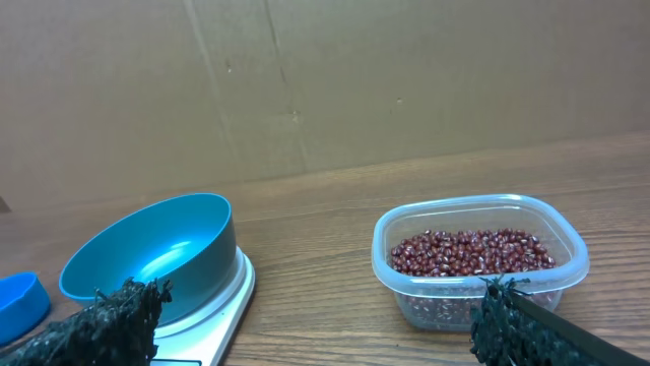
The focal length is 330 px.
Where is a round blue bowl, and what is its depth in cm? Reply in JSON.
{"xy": [23, 295], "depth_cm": 39.1}
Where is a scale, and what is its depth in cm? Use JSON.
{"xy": [193, 340], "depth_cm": 30.5}
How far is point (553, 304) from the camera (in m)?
0.245
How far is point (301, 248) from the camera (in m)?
0.436
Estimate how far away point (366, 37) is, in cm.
53.6
